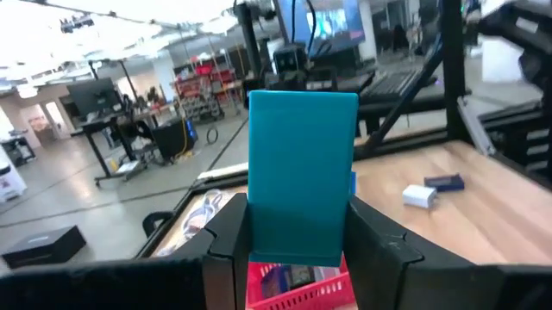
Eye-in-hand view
Query: How much more distant from the viewpoint is the point at <216, 66> than the point at <26, 235>?
Result: 1.84 m.
Query: Need to know the nearer one: the point at <7, 96> or the point at <439, 85>.
Result: The point at <439, 85>.
Query: Depth reading at the point at <65, 46>?
Result: 4.25 m.
Query: From the camera, how far is the point at <197, 89>?
Result: 4.89 m.
Query: What's the depth to the point at <179, 89>?
Result: 4.82 m.
